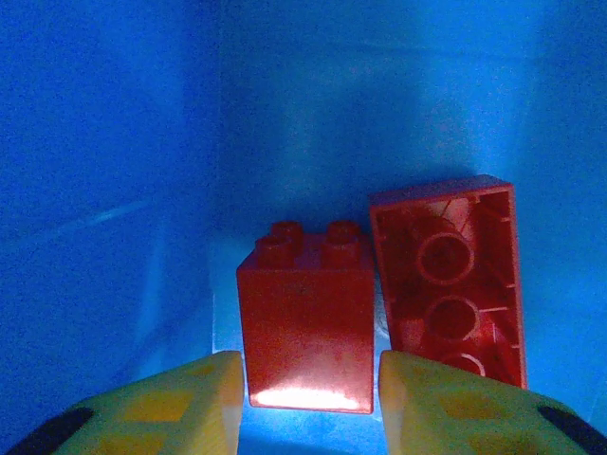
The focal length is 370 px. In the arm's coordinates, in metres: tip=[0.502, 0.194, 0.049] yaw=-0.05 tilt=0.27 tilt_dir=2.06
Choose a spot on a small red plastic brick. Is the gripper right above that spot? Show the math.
Small red plastic brick: pixel (306, 294)
Going straight down, the gripper lands at: (310, 369)
Error right in the image ≈ -0.001 m
Error up in the image ≈ 0.021 m
Image right, in the arm's axes = (cos(yaw), sin(yaw)) = (cos(-0.05), sin(-0.05)) = (0.999, -0.050)
Image up, in the arm's axes = (-sin(yaw), cos(yaw)) = (0.050, 0.999)
Move = error right * image right + error up * image up = -0.001 * (0.999, -0.050) + 0.021 * (0.050, 0.999) = (0.000, 0.021) m
Target = tip + move = (0.502, 0.194) + (0.000, 0.021) = (0.502, 0.215) m
Length of the move = sqrt(0.000^2 + 0.021^2) = 0.021 m
Lined up (within 0.02 m)? 0.021 >= 0.02, so no
